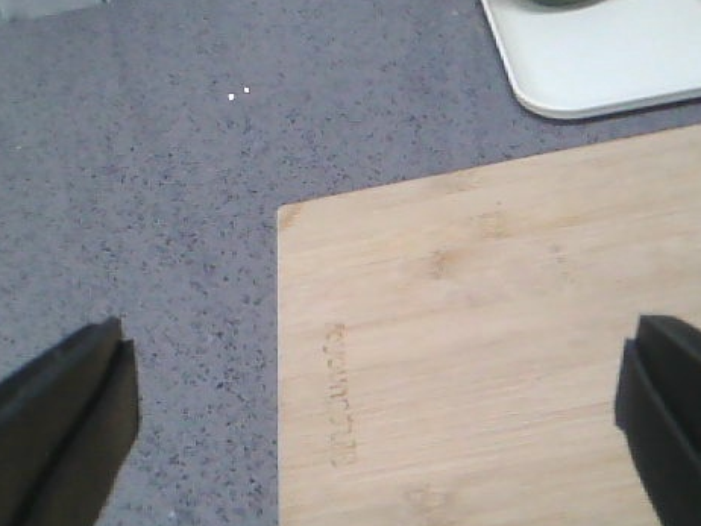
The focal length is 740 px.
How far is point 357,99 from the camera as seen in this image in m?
0.481

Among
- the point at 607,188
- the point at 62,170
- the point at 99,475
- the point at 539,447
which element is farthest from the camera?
the point at 62,170

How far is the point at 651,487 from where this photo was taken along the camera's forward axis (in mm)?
104

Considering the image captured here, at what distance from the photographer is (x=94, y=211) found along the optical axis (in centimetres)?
45.3

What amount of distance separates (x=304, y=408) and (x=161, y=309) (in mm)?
113

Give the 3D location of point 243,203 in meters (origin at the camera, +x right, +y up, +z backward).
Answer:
(-0.062, 0.035, -0.434)

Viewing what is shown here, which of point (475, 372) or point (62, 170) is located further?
point (62, 170)

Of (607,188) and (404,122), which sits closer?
(607,188)

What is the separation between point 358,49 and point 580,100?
167mm

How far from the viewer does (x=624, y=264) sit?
0.335m

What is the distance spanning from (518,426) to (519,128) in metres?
0.202

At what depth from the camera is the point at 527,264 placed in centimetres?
34.4

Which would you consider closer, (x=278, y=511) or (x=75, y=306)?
(x=278, y=511)

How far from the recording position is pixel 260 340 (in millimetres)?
365

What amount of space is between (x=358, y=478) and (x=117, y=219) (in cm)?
23.4

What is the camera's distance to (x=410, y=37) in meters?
0.518

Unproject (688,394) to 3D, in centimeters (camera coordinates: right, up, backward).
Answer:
(4.2, -1.6, -9.4)

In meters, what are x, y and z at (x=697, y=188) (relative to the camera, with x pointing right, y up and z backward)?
(0.168, 0.036, -0.356)

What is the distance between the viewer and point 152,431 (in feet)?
1.129

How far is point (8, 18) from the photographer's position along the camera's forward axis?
2.106 feet

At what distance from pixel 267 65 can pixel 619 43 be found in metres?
0.241

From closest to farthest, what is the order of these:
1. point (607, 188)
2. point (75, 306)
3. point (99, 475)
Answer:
point (99, 475) → point (607, 188) → point (75, 306)
